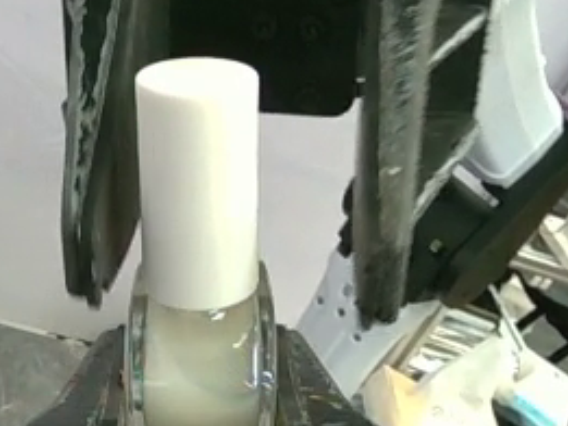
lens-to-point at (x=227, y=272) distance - 10.8 centimetres
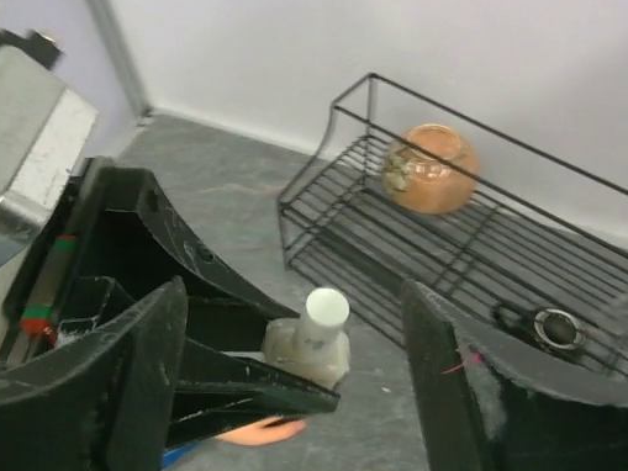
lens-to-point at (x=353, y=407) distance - 62.7 centimetres
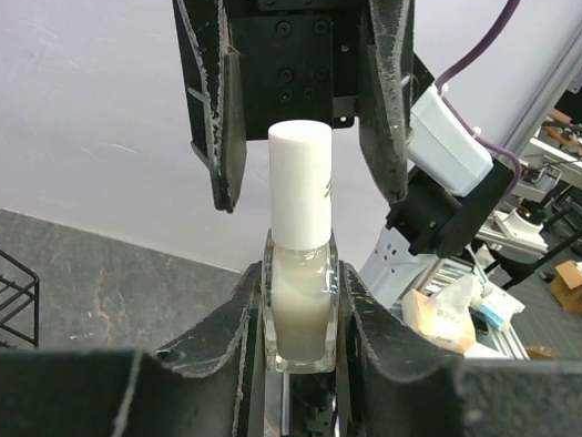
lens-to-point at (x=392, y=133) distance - 11.8 centimetres
